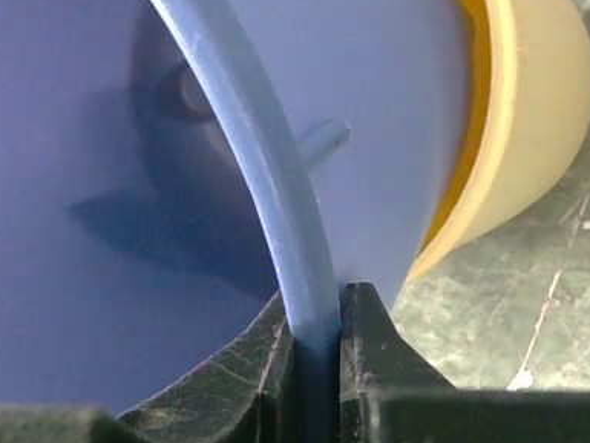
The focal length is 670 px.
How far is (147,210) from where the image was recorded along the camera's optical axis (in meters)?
0.241

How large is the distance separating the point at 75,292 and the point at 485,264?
37.6cm

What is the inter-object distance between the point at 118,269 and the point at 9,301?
1.41 inches

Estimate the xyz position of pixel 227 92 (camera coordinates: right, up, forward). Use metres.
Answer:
(-0.010, 0.019, 0.101)

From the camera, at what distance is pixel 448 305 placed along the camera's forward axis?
1.827 ft

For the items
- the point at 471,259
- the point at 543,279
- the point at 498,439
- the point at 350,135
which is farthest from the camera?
the point at 471,259

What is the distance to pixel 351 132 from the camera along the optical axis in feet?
0.451

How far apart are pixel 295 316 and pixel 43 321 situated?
0.480 feet

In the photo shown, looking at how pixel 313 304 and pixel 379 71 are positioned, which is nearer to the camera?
pixel 313 304

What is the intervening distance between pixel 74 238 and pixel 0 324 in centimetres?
3.6

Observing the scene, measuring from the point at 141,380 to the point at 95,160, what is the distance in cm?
7.6

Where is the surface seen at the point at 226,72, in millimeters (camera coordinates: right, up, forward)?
(-10, 22, 100)

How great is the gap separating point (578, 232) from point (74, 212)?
363 millimetres

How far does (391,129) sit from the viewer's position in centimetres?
16.3

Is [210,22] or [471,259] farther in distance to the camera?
[471,259]

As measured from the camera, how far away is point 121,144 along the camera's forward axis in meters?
0.236

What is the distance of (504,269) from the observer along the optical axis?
1.684 feet

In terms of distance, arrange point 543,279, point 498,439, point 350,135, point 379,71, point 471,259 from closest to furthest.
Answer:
point 498,439 < point 350,135 < point 379,71 < point 543,279 < point 471,259

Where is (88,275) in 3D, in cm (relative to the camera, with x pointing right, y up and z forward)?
(-7.0, -1.8, 23.4)

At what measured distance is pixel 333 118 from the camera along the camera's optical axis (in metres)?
0.131

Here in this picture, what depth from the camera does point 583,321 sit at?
1.492 ft

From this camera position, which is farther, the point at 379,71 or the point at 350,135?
the point at 379,71

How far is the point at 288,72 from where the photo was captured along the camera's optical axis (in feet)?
0.400
